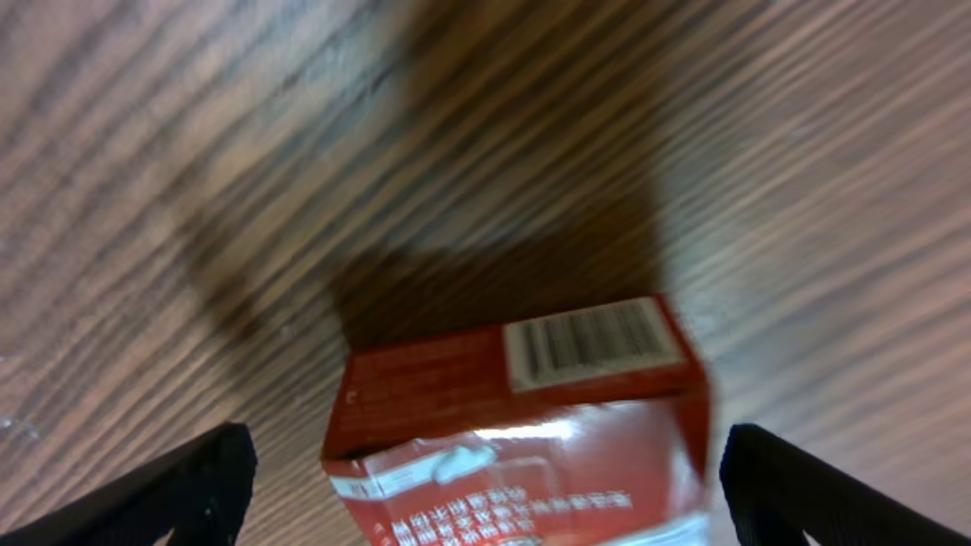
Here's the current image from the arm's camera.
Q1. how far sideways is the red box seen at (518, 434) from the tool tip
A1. right 0.7 cm

